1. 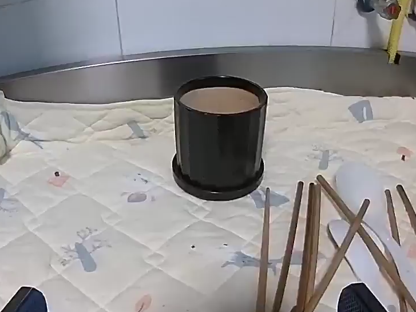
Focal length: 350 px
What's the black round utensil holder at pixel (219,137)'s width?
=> ~9.7 cm
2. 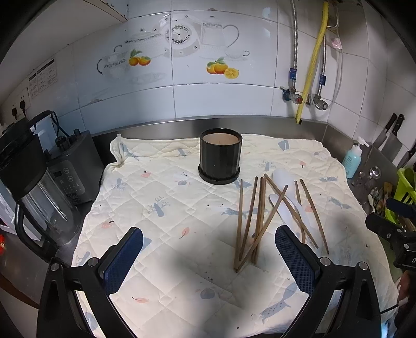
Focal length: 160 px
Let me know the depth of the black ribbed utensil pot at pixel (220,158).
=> ~35.9 cm
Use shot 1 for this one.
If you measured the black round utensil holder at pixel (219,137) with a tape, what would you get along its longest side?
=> ~15.1 cm
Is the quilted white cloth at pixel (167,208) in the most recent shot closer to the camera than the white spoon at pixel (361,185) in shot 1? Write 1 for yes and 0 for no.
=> 1
